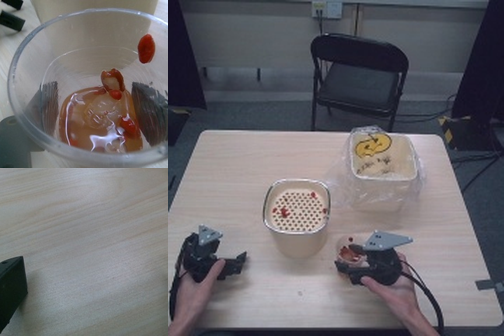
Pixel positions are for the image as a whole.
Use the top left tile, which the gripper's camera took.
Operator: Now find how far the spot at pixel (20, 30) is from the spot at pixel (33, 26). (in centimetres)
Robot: 2.8cm
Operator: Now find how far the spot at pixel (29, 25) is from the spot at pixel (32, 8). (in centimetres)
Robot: 7.1cm
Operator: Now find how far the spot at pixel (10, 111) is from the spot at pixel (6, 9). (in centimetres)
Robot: 27.1cm
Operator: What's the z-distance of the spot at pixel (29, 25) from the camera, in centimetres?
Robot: 28.6cm
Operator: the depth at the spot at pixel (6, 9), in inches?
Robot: 13.2in
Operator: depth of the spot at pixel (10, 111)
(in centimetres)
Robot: 17.3cm
